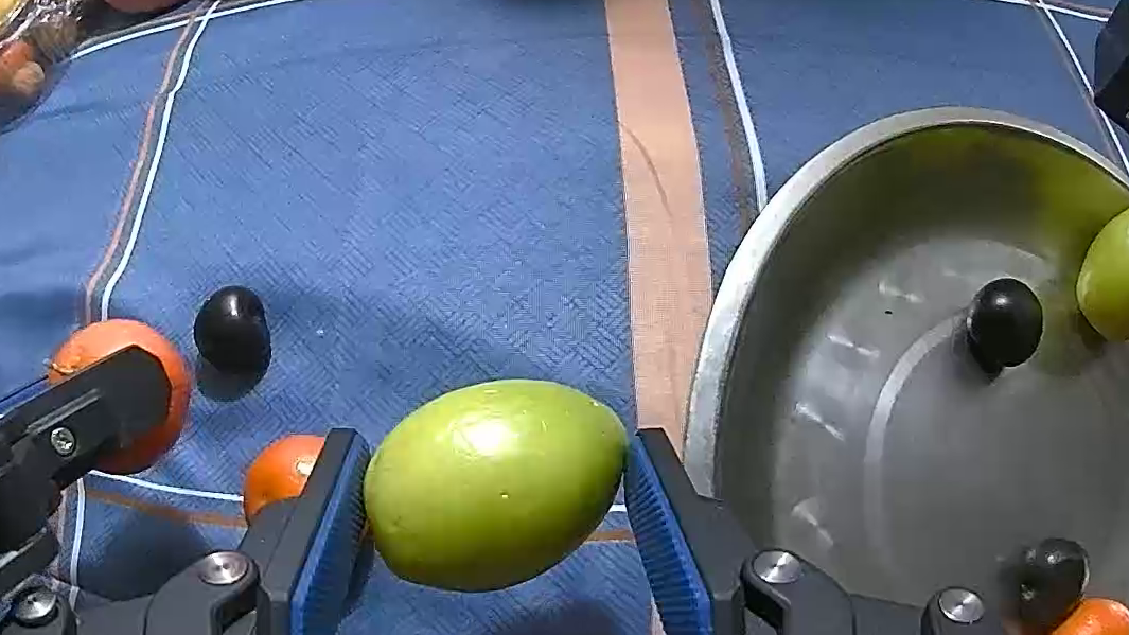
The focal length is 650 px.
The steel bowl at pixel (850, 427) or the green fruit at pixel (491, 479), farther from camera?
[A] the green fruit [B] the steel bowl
B
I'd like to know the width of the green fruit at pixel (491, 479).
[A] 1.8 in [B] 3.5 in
A
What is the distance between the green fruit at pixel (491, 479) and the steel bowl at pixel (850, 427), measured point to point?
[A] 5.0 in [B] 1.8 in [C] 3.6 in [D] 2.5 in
A
